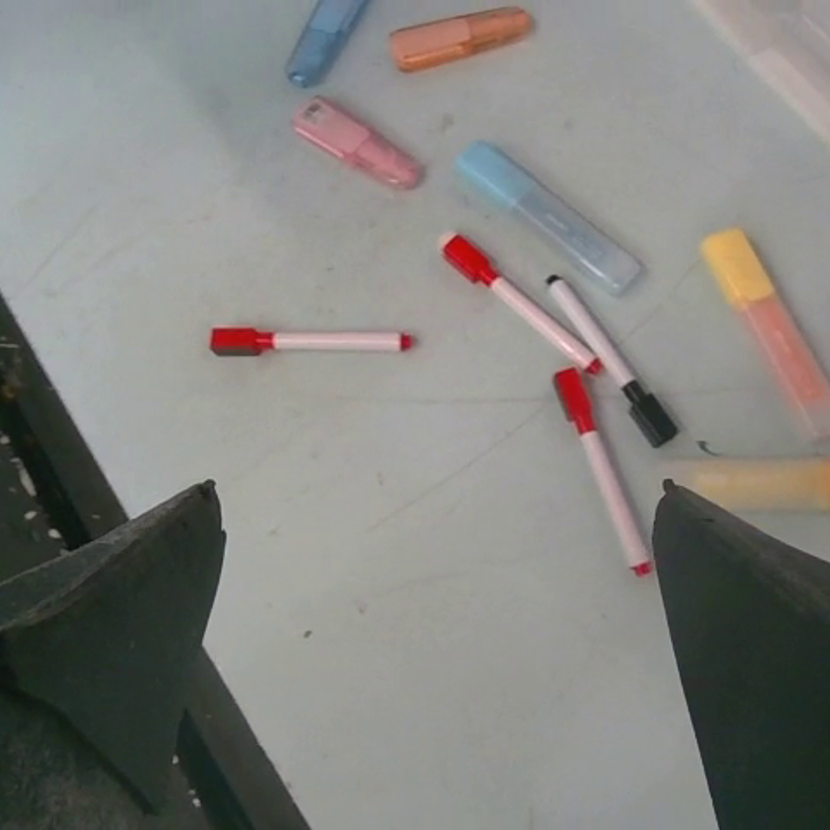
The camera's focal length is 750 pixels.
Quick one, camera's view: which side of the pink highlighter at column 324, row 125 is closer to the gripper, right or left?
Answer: right
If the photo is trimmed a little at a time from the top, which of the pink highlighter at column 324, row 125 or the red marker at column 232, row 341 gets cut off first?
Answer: the pink highlighter
